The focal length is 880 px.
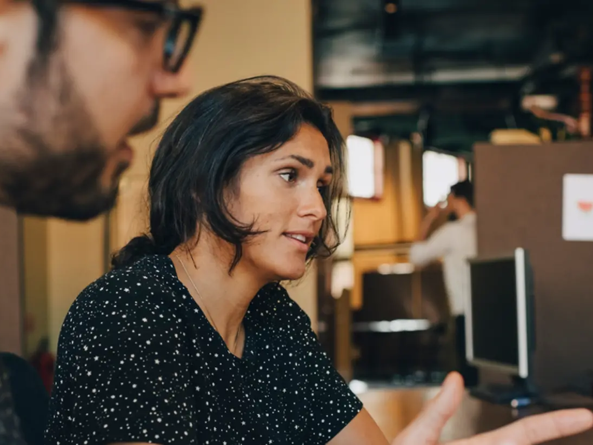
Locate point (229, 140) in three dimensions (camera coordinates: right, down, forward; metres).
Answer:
(-0.09, -0.10, 1.12)

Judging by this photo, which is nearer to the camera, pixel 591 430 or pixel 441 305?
pixel 591 430

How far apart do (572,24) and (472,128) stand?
436cm

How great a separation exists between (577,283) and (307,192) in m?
1.53

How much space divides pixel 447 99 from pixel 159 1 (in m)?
9.45

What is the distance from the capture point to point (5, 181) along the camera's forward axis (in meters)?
0.34

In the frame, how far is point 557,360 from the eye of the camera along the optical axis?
2.42m

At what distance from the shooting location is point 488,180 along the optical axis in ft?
8.45

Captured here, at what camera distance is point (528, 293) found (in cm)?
207

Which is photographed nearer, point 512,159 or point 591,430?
point 591,430

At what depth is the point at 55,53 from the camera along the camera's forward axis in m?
0.34

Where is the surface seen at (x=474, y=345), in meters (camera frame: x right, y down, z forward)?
(0.49, 0.34, 2.45)

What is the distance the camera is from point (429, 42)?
8.45 metres

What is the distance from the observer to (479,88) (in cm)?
973

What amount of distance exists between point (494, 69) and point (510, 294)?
25.0 feet

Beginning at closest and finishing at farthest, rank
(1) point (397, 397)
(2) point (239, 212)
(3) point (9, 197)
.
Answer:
(3) point (9, 197)
(2) point (239, 212)
(1) point (397, 397)

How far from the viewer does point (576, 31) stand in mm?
7639

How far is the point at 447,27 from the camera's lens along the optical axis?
784 centimetres

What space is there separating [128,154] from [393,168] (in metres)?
10.6

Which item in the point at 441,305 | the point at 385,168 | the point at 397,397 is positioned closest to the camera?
the point at 397,397

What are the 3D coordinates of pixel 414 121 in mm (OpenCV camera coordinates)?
(1581, -1350, 11801)

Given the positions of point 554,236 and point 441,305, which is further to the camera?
point 441,305

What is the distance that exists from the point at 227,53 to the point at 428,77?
5.98 metres
